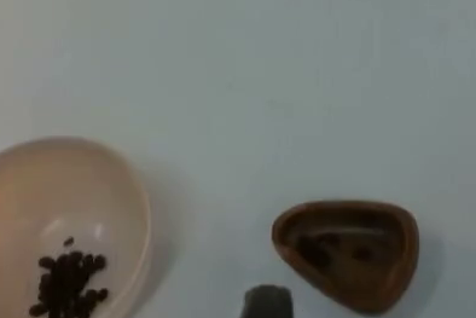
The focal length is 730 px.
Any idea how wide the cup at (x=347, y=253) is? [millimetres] The cup at (x=347, y=253): about 86mm.
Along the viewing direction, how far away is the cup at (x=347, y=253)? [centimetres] Roughly 47.2cm.
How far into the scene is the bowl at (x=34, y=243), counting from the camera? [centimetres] It's about 51.7cm away.
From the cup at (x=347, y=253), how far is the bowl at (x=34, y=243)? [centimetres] I get 21.7cm.
